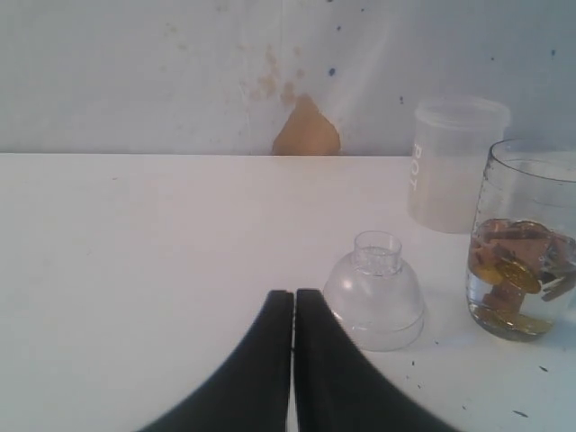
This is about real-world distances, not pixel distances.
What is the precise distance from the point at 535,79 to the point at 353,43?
293 mm

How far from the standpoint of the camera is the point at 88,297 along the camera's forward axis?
425mm

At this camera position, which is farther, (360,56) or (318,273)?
(360,56)

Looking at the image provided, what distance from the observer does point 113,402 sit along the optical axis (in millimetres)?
324

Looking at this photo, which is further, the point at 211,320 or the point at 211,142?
the point at 211,142

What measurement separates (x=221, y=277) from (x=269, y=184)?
0.226 metres

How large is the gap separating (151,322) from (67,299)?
0.302 ft

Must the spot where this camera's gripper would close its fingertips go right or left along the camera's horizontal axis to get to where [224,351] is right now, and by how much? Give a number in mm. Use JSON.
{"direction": "left", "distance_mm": 53}

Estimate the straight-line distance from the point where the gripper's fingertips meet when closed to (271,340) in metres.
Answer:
0.032

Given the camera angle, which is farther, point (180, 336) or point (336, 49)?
point (336, 49)

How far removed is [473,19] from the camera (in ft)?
2.144

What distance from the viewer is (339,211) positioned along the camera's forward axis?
22.93 inches

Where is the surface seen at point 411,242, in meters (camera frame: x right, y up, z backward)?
(0.145, -0.054, -0.516)

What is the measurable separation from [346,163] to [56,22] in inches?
18.88

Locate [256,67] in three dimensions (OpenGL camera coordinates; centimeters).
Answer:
(-4.6, 19.7, -68.2)

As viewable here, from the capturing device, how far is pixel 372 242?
382mm

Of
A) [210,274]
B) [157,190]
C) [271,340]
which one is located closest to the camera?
[271,340]

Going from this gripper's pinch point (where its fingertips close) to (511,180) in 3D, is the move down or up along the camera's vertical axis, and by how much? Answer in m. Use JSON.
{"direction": "up", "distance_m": 0.044}

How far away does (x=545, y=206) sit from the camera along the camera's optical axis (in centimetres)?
32.8

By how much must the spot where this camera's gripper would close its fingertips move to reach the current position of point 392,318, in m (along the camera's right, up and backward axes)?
(0.085, -0.067, -0.243)

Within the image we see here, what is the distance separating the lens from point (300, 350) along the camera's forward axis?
95 millimetres

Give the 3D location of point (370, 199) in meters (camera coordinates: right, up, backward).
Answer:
(0.116, -0.004, -0.615)

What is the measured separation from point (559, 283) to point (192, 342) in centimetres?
29.7

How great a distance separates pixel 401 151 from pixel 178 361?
1.745 feet

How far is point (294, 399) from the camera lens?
10.3cm

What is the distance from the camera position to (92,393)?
0.330 meters

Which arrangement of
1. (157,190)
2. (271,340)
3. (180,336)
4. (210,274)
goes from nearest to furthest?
(271,340) < (180,336) < (210,274) < (157,190)
